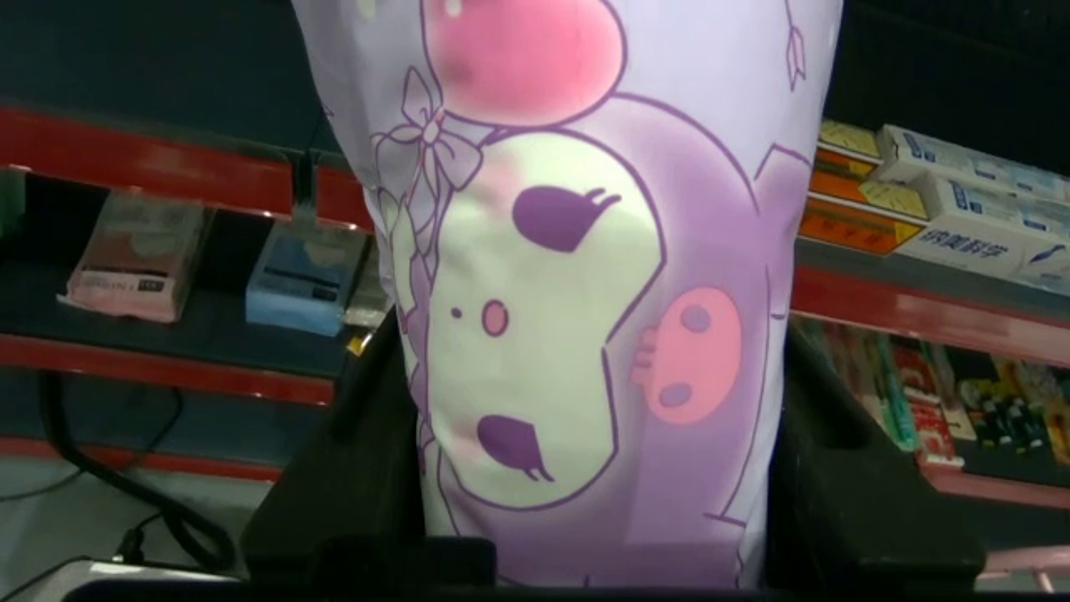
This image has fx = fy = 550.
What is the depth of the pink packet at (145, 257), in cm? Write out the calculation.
Real span ~ 12.6 cm
Edge pixels: (89, 241), (190, 271)
Span in the image = sqrt((190 - 89)**2 + (271 - 241)**2) = 105 px
Depth = focal length * real span / span in the image = 550 * 12.6 / 105 = 66.0 cm
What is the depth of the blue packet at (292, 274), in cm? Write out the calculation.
Real span ~ 12.0 cm
Edge pixels: (256, 266), (351, 288)
Span in the image = sqrt((351 - 256)**2 + (288 - 266)**2) = 98 px
Depth = focal length * real span / span in the image = 550 * 12.0 / 98 = 67.3 cm
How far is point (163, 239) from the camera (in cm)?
69.5
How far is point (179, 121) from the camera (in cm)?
32.8
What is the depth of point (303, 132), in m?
0.34
